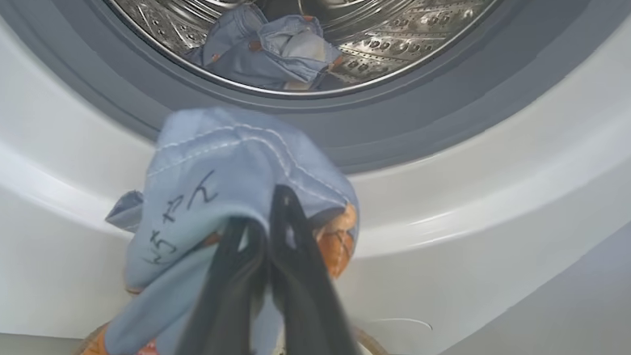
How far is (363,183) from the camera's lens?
11.69 inches

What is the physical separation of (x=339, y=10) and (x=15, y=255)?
0.495m

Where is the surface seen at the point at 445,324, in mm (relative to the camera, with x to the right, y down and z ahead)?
(137, 155, 464)

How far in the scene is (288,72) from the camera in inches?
13.82

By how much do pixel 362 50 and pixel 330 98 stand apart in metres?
0.260

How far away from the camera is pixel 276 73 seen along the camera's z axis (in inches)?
13.79

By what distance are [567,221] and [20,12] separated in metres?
0.383

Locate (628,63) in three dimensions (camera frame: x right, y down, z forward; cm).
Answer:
(18.3, -6.7, 24.0)

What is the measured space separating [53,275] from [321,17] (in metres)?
0.469

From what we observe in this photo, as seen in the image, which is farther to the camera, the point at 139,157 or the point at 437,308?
the point at 437,308

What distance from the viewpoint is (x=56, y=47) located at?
189 mm

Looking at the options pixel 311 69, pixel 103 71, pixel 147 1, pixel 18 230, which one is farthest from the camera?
pixel 147 1

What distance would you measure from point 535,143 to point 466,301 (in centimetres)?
19.7

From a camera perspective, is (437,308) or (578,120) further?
(437,308)

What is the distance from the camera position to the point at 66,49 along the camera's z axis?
0.627 feet

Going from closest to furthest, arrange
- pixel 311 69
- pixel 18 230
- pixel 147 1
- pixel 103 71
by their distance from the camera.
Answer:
pixel 103 71 < pixel 18 230 < pixel 311 69 < pixel 147 1

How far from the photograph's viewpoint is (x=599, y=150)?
0.916ft

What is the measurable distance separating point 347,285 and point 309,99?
16.9 centimetres

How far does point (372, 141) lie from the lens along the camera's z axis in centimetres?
27.2

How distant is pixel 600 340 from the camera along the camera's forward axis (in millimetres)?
667

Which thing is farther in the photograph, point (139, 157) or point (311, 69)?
point (311, 69)

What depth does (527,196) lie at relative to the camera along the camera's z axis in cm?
30.4

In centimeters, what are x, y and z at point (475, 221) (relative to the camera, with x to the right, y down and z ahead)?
(11.8, 3.2, 31.8)
